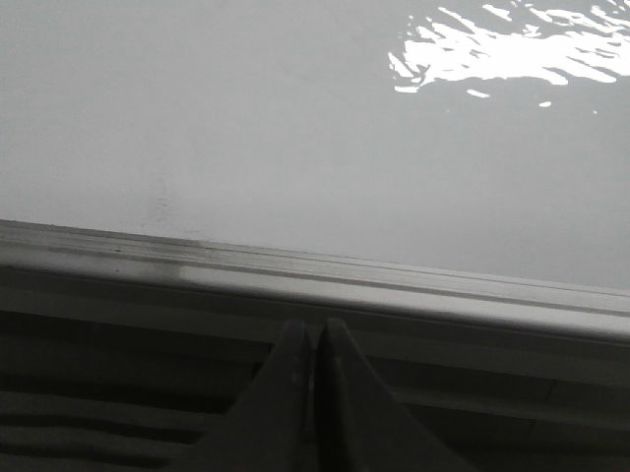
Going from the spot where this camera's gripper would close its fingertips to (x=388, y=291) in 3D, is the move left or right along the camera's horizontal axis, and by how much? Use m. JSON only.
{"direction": "right", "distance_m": 0.030}

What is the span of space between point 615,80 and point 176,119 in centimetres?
18.7

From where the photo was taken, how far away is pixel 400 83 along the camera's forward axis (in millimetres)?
208

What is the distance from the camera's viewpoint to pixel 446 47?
8.25 inches

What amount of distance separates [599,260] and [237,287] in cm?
14.3

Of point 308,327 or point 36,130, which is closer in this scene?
point 308,327

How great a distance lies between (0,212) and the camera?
8.20 inches

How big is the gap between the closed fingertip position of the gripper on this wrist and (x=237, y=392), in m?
0.099

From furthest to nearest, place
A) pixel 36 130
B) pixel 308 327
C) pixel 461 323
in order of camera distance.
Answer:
pixel 36 130 > pixel 461 323 > pixel 308 327

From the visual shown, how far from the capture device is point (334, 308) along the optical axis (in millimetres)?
188

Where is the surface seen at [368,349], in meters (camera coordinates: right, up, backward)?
(0.021, -0.052, -0.190)

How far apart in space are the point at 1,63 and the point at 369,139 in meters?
0.167

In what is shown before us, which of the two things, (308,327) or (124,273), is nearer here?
(308,327)

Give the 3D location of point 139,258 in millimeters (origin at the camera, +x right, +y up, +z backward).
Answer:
(-69, -16, -190)

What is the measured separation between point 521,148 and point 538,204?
24mm

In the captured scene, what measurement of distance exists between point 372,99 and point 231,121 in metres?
0.061

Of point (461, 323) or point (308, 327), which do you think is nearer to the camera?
point (308, 327)

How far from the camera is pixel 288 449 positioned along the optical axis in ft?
0.211

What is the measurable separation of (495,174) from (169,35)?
0.152m

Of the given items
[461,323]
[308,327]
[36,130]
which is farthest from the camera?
[36,130]

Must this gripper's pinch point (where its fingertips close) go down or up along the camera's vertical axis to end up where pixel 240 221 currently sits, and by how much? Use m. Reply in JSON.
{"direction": "up", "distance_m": 0.031}

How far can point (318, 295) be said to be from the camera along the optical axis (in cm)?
19.1

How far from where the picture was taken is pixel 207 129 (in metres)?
0.209

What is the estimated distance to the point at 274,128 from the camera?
208 mm

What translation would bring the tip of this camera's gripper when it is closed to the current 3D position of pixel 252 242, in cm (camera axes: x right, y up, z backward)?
(-2.6, 2.2, -8.6)

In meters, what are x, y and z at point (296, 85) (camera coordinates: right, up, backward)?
(-0.008, 0.057, -0.210)

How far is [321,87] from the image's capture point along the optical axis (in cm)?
20.9
